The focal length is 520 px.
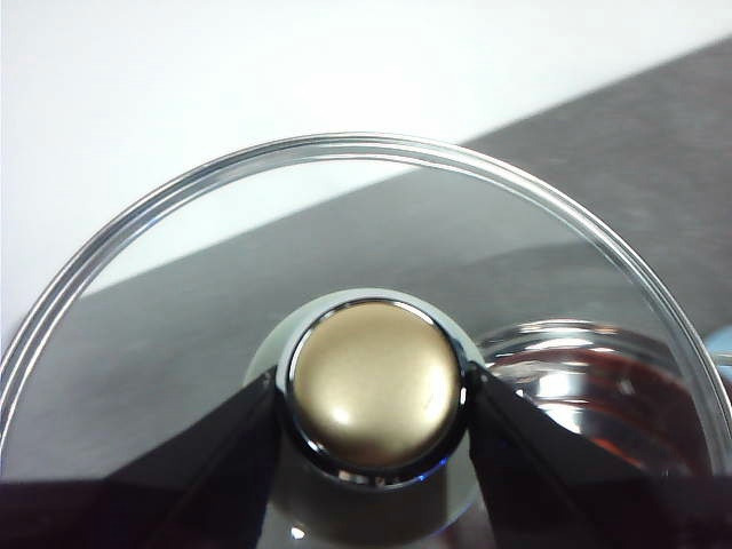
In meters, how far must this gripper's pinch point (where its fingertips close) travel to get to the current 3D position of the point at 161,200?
0.086

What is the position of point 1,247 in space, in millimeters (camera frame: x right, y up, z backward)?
(-499, 37, -698)

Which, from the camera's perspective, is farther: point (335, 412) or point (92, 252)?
point (92, 252)

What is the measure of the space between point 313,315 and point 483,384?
0.041 metres

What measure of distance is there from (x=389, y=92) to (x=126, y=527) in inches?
28.96

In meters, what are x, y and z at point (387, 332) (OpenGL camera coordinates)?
(0.003, -0.013, -0.114)

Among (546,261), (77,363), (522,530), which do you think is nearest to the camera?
(522,530)

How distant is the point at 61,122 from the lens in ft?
2.058

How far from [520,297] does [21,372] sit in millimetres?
515

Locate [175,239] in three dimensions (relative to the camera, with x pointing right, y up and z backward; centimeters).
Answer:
(-29.8, 5.3, -78.0)

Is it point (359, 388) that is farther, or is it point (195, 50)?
point (195, 50)

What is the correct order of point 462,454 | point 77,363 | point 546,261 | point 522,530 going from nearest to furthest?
point 522,530 → point 462,454 → point 546,261 → point 77,363

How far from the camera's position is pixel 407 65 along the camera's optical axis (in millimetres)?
720

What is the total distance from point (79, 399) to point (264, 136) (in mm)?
416

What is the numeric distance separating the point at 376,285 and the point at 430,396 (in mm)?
563

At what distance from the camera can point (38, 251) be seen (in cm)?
71.7

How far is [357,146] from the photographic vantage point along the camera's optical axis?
0.600ft

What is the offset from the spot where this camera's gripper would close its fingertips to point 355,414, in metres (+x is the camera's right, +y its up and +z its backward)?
(-0.004, -0.002, 0.026)

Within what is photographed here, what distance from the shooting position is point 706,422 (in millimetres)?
157

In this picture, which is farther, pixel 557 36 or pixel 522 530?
pixel 557 36

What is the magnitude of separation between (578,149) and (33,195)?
2.469 ft

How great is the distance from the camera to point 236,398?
110 millimetres

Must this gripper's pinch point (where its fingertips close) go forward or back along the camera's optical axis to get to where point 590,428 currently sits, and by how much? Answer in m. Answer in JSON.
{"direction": "forward", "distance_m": 0.221}

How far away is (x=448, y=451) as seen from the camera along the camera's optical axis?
108mm

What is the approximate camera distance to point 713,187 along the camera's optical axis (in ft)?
2.131

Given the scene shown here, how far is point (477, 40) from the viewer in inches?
28.58

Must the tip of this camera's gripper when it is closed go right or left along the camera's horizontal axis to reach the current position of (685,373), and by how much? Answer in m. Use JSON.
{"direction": "right", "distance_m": 0.096}
